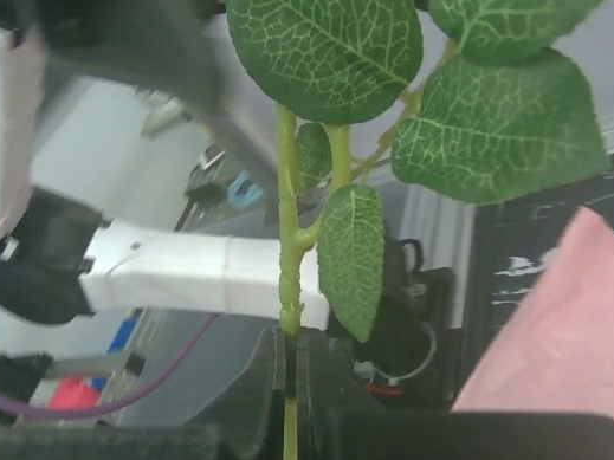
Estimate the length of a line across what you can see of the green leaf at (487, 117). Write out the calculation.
Real span ~ 3.0 cm
Edge pixels: (474, 65), (509, 198)
Apparent span = sqrt((509 - 474)**2 + (198 - 65)**2) = 138 px
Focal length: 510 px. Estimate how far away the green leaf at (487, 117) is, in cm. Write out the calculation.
Depth = focal length * real span / apparent span = 510 * 3.0 / 138 = 11.1 cm
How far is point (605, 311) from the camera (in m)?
0.388
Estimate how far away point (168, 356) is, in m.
0.761
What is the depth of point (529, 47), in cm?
10.5
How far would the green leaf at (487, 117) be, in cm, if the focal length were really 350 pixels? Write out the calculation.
Depth = focal length * real span / apparent span = 350 * 3.0 / 138 = 7.6 cm
